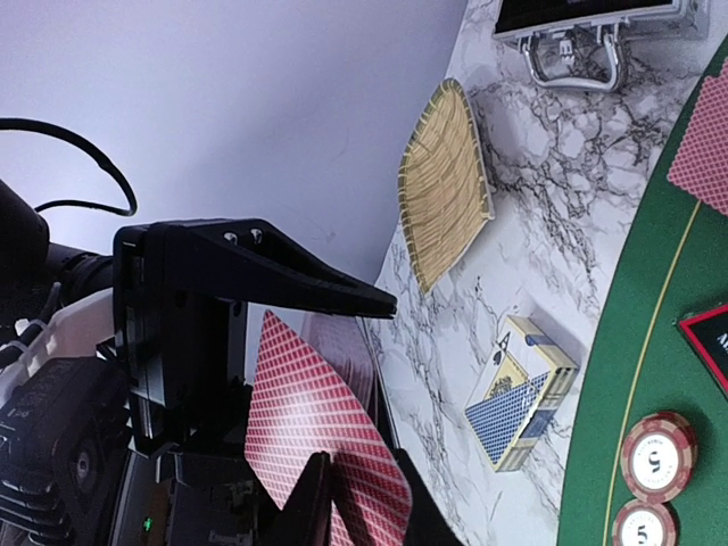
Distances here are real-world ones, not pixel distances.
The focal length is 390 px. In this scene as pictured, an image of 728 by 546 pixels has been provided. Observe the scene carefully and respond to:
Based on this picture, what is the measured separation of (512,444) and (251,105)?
1.638 feet

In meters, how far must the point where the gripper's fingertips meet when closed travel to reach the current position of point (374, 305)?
0.055

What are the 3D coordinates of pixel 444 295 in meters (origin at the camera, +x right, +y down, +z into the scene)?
(0.093, 0.026, 0.400)

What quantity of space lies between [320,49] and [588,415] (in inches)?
19.78

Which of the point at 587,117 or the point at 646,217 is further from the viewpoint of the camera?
the point at 587,117

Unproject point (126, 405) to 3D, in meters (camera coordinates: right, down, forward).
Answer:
(-0.071, 0.042, 0.103)

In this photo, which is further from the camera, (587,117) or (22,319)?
(587,117)

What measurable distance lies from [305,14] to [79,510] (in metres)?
0.540

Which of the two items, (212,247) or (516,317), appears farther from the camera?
(516,317)

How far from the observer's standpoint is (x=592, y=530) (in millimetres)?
156

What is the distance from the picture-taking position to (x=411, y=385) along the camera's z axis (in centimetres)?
43.5

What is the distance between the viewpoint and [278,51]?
459 millimetres

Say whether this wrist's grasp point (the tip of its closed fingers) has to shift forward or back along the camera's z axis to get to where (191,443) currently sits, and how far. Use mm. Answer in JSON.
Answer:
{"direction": "forward", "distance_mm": 49}

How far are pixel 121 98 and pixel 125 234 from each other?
1.544 ft

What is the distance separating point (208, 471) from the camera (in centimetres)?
13.6

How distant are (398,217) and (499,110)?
30.8 centimetres

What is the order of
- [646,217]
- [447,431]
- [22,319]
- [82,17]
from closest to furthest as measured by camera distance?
[22,319]
[646,217]
[447,431]
[82,17]

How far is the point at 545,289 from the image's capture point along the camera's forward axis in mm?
250

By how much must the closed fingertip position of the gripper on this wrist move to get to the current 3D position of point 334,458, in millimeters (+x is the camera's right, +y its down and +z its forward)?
(-6, -4, -2)

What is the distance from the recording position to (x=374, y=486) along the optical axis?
80 mm

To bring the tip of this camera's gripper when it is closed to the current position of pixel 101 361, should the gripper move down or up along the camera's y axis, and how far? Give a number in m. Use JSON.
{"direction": "up", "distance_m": 0.025}

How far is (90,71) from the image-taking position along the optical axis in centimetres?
41.8

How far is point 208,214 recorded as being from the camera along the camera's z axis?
57.8cm

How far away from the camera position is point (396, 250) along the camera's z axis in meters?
0.562

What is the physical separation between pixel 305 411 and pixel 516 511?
215 millimetres

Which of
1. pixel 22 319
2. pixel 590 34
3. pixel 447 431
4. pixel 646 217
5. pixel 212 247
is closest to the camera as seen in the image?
pixel 212 247

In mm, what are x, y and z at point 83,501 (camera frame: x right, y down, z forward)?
(-67, 57, 69)
